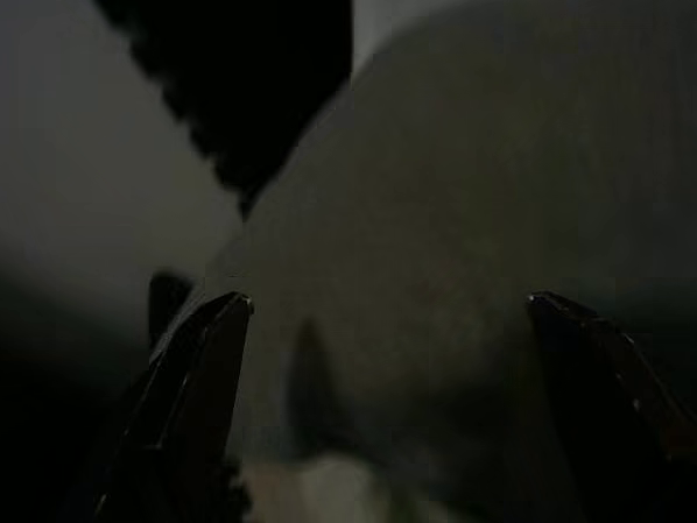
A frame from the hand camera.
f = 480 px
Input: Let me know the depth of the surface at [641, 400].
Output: 7.0 centimeters
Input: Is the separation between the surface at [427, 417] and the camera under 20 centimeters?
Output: yes
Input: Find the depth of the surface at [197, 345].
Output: 8.5 centimeters
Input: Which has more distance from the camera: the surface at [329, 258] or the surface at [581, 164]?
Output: the surface at [329, 258]
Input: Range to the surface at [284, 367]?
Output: 14.9 centimeters
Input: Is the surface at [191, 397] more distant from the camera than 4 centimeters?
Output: yes
